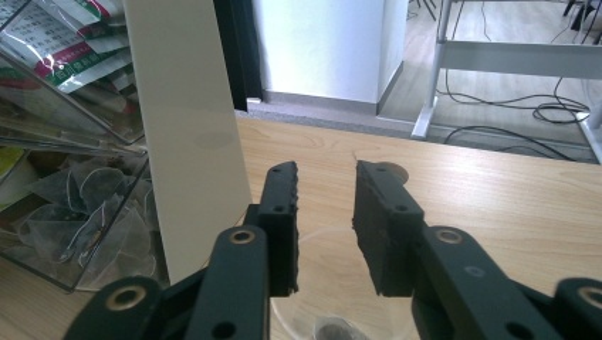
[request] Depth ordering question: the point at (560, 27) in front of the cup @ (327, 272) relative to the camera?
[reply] No
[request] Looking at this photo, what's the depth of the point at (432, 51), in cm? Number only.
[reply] 257.8
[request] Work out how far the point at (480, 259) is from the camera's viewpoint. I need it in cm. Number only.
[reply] 6.2
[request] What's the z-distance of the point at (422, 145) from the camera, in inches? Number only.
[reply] 15.9
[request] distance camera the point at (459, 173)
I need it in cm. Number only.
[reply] 35.2
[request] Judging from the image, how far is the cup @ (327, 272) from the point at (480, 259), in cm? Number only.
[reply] 21.0
